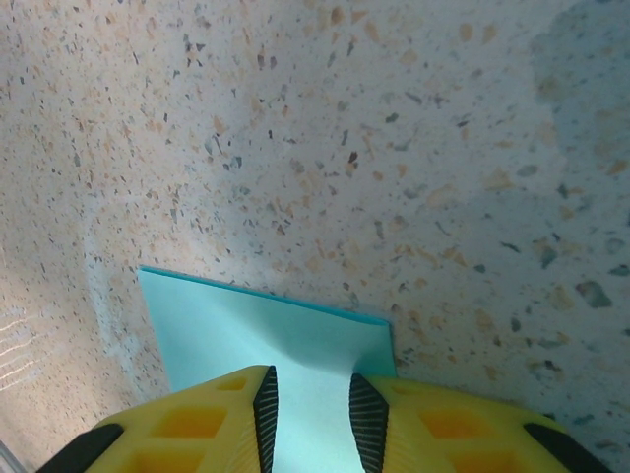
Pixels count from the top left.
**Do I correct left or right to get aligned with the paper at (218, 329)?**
left

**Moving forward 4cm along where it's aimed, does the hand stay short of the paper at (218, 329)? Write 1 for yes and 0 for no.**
0

